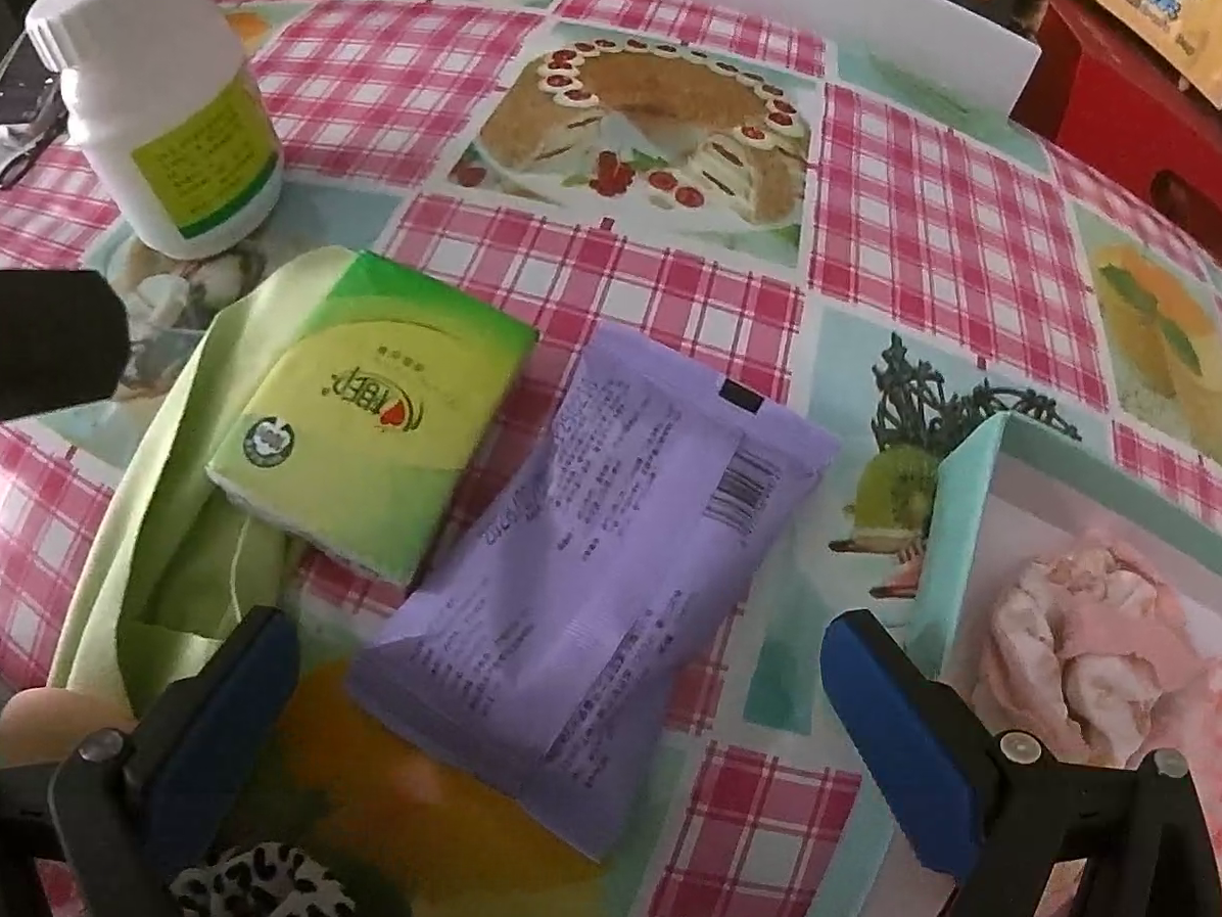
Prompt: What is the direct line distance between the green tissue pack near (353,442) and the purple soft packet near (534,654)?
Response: 2.1 inches

